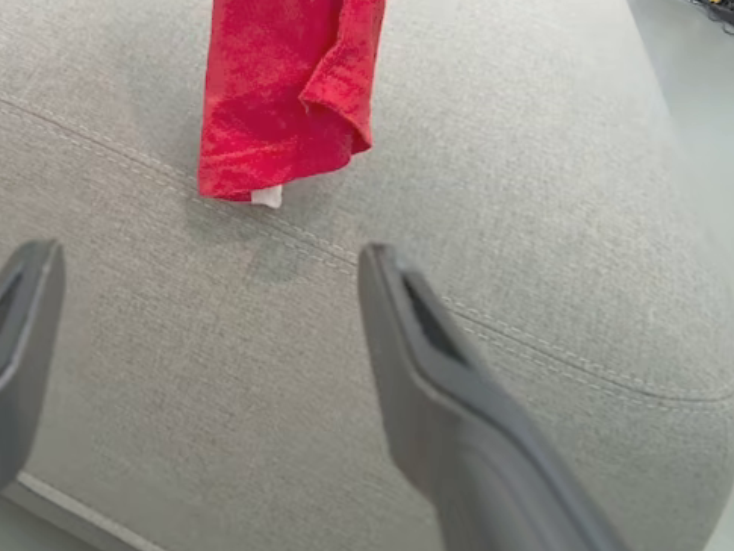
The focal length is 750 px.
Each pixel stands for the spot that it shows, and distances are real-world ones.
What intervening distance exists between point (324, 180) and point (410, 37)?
0.563 ft

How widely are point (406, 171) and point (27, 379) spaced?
0.30 meters

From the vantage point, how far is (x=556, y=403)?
341 millimetres

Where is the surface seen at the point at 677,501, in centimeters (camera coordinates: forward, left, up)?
(36.0, -13.0, -9.6)

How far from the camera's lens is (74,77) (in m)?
0.33

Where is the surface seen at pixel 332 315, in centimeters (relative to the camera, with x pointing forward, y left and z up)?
(32.8, 1.5, -1.7)

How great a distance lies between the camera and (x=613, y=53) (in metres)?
0.63

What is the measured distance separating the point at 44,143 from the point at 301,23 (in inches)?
5.49

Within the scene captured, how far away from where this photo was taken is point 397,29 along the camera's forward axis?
1.538 ft

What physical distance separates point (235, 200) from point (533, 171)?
0.16 metres

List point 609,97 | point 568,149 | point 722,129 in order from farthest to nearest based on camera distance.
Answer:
point 722,129
point 609,97
point 568,149

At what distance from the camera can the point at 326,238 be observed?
33.1cm

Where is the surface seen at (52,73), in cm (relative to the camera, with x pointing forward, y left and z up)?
(32.9, 15.0, 9.9)

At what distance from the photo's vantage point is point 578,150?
0.44 m

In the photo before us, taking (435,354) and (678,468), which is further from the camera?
(678,468)

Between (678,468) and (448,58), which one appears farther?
(448,58)

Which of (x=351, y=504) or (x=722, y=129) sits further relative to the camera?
(x=722, y=129)

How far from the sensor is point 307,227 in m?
0.33

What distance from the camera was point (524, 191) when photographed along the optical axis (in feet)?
1.27

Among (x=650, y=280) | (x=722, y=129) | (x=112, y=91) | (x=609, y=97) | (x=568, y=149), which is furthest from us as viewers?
(x=722, y=129)

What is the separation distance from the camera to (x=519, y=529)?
72 mm

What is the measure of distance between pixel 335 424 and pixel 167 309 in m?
0.09

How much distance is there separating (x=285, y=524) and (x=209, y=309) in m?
0.12
